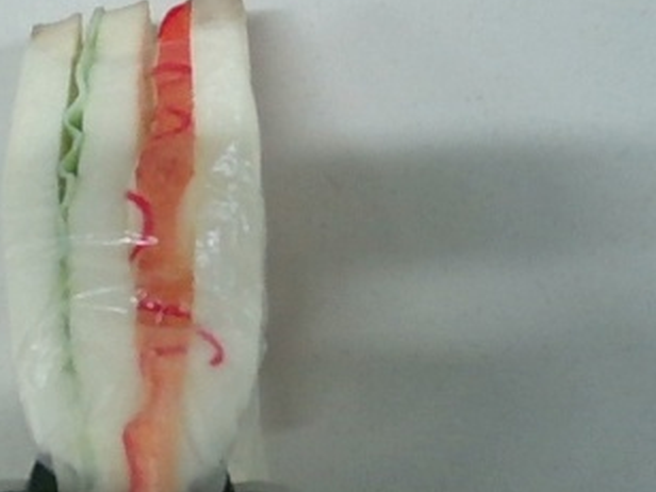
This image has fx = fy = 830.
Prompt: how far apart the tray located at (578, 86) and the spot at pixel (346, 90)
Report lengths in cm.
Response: A string stretched from the tray located at (578, 86) to the spot at pixel (346, 90) would measure 5.9 centimetres.

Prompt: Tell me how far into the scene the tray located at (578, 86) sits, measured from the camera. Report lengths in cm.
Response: The range from the camera to the tray located at (578, 86) is 22.0 centimetres.

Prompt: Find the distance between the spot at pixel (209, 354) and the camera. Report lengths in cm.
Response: In this image, the depth of the spot at pixel (209, 354) is roughly 14.1 centimetres.

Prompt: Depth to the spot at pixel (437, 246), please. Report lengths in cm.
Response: In this image, the depth of the spot at pixel (437, 246) is roughly 22.7 centimetres.

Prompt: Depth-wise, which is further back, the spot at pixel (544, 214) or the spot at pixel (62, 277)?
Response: Of the pair the spot at pixel (544, 214) and the spot at pixel (62, 277), the one farther out is the spot at pixel (544, 214).

